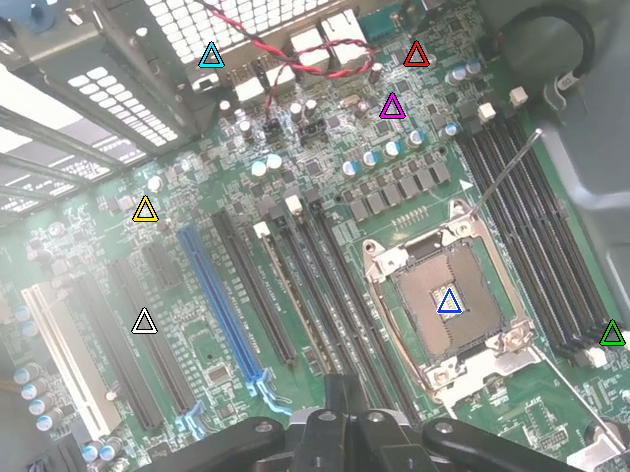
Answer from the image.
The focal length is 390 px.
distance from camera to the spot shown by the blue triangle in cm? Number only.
22.3
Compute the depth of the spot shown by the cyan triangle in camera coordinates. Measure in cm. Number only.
18.1
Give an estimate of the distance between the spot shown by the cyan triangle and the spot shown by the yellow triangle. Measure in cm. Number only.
9.0
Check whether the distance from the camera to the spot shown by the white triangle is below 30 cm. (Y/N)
Y
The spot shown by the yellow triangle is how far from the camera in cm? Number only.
21.4
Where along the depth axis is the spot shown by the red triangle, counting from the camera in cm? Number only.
22.3
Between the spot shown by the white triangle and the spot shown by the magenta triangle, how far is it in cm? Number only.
18.2
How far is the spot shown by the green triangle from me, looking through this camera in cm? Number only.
21.5
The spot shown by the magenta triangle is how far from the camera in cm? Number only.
22.2
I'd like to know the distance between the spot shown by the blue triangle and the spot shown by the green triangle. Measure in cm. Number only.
9.1
